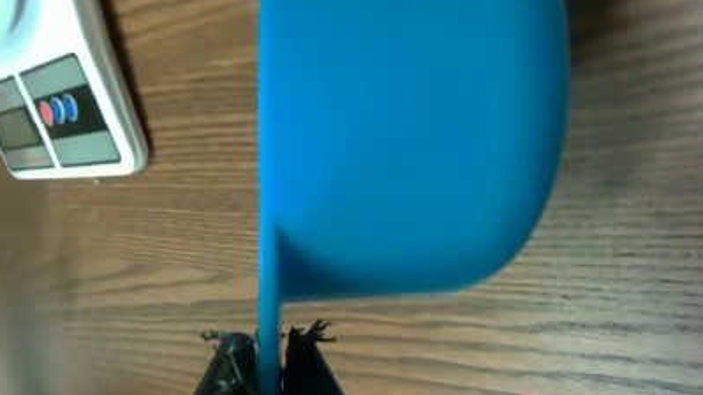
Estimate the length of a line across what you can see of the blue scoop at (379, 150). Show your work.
Real size ≈ 4.7 cm
Edges: (259, 150), (561, 150)
Size in pixels = 561 − 259 = 302 px
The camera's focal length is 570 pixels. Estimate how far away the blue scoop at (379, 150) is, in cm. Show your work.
Distance from the camera = focal length × real size / size in pixels = 570 × 4.7 / 302 = 8.9 cm
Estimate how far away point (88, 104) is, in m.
0.270
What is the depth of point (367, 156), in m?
0.083
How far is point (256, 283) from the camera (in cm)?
25.5
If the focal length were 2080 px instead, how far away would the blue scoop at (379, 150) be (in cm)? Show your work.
Distance from the camera = focal length × real size / size in pixels = 2080 × 4.7 / 302 = 32.4 cm
